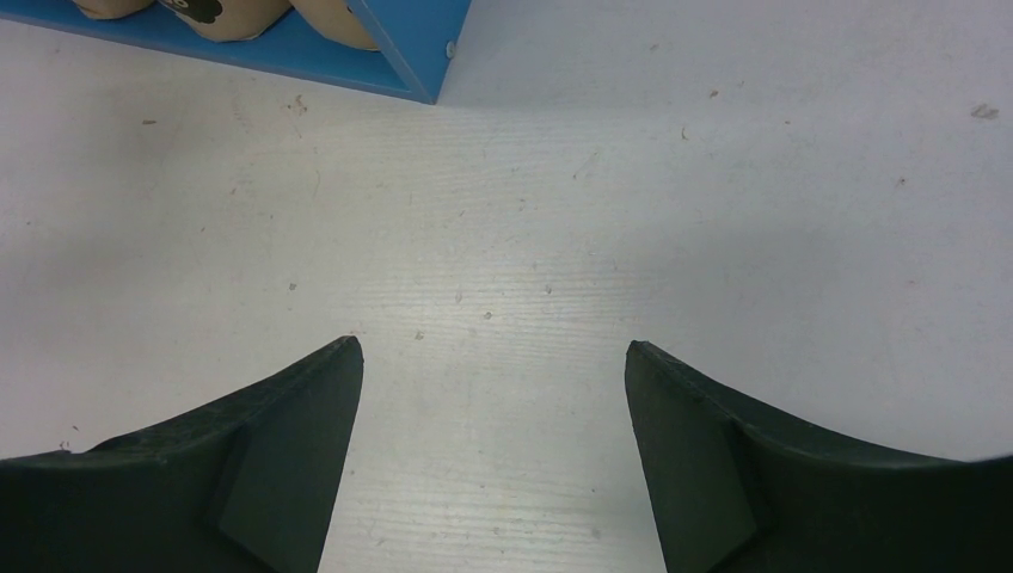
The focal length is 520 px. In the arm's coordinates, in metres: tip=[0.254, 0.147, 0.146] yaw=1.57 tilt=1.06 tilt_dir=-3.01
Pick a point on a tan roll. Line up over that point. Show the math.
Tan roll: pixel (226, 26)
Where the gripper would land: (556, 362)
Offset right in the image ≈ -0.209 m
Offset up in the image ≈ 0.221 m
Image right, in the arm's axes = (cos(yaw), sin(yaw)) = (cos(1.57), sin(1.57)) = (0.001, 1.000)
Image up, in the arm's axes = (-sin(yaw), cos(yaw)) = (-1.000, 0.001)
Move = offset right · image right + offset up · image up = -0.209 · (0.001, 1.000) + 0.221 · (-1.000, 0.001) = (-0.221, -0.209) m
New position = tip + move = (0.254, 0.147) + (-0.221, -0.209) = (0.033, -0.062) m
Length of the move = √((-0.221)² + (-0.209)²) = 0.304 m
Lined up already (within 0.02 m)? 0.304 ≥ 0.02, so no
